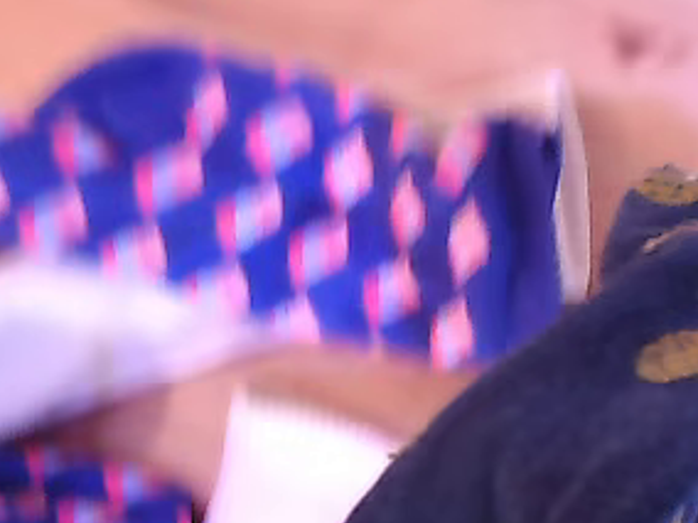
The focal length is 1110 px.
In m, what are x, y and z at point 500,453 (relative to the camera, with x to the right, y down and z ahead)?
(0.017, 0.022, 0.128)

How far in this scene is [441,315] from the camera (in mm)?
331

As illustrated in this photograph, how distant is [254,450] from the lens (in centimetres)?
37.4

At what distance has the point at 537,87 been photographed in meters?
0.36

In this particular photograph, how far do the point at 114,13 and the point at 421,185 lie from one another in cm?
15.3

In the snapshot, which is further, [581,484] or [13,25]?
[13,25]

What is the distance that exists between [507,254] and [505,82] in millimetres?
75

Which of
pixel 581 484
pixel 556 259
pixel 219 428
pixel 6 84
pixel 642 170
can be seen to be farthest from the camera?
pixel 6 84

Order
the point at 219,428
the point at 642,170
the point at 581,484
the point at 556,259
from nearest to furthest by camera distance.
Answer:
1. the point at 581,484
2. the point at 556,259
3. the point at 642,170
4. the point at 219,428

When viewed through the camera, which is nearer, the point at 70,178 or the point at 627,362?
the point at 627,362

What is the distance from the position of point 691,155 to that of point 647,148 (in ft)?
0.05

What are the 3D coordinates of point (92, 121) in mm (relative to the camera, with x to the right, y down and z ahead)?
(-79, -43, 373)

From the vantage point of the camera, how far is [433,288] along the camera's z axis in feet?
1.09

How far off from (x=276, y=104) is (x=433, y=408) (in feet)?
0.35

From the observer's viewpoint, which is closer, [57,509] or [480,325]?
[480,325]

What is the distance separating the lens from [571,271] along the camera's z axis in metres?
0.33

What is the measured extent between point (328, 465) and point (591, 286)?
0.333 feet

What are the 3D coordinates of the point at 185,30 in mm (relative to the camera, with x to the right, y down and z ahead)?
(-55, -79, 407)

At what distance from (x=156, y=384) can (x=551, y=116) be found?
0.16 m

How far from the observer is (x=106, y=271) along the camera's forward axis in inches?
14.08

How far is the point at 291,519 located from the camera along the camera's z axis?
365 mm

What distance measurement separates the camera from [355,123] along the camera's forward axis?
1.124 ft

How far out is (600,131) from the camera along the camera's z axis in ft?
1.15
